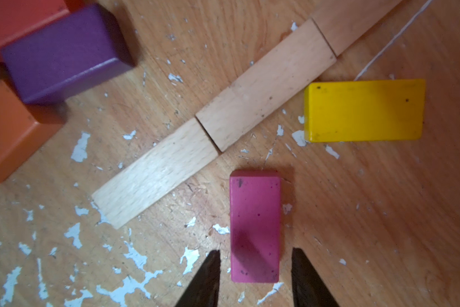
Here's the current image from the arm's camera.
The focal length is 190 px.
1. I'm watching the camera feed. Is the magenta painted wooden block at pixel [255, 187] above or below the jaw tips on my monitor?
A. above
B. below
A
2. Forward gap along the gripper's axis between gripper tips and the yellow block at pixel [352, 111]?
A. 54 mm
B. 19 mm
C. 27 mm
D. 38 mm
D
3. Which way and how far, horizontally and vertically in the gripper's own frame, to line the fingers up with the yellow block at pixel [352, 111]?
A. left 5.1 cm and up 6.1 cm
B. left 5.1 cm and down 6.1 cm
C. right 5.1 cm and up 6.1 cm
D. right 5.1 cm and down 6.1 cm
C
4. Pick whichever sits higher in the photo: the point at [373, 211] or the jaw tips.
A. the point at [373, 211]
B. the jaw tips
A
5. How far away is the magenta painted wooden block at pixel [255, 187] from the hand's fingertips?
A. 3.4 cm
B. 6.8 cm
A
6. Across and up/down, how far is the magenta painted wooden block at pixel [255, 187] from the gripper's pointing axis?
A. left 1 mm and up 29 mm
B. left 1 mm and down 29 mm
A
